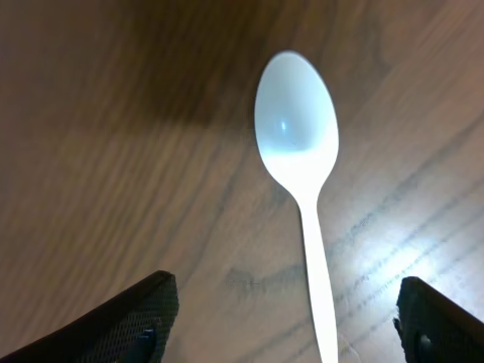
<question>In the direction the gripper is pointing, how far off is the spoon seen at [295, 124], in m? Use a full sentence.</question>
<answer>Looking down the gripper's axis, the fingertips are behind the spoon seen at [295, 124] by 0.074 m.</answer>
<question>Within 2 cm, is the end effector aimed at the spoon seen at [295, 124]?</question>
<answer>No</answer>
